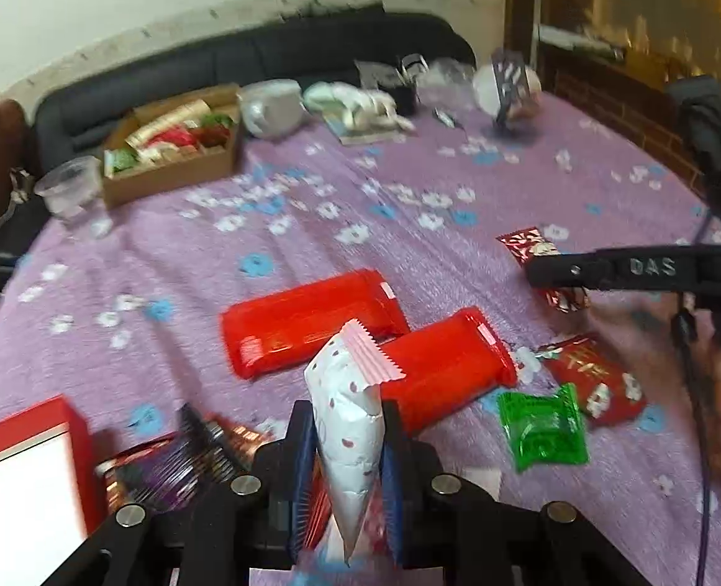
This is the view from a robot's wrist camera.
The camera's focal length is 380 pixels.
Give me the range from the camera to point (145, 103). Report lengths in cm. 113 cm
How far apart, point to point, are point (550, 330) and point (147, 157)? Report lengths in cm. 49 cm
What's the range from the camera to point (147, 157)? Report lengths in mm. 427 mm
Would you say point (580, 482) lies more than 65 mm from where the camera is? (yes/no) Yes
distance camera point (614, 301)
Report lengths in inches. 10 in
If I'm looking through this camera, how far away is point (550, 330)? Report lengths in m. 0.23 m
